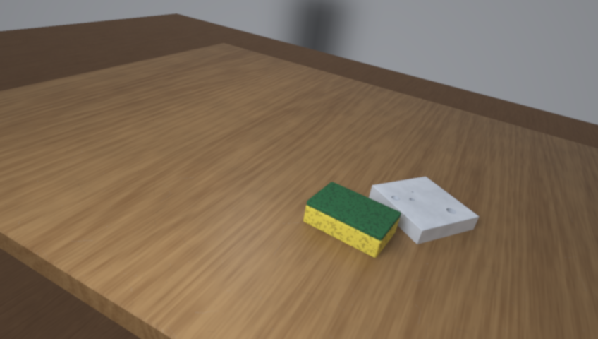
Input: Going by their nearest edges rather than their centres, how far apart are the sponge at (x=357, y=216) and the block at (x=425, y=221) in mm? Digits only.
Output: 13
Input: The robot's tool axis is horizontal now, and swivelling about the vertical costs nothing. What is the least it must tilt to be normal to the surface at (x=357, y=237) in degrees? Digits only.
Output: 0
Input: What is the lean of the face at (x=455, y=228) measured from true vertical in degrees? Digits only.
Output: 0
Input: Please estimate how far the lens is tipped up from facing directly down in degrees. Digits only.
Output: 61
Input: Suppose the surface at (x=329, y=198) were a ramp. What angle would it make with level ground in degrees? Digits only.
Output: 0
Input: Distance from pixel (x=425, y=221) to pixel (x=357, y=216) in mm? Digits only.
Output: 91
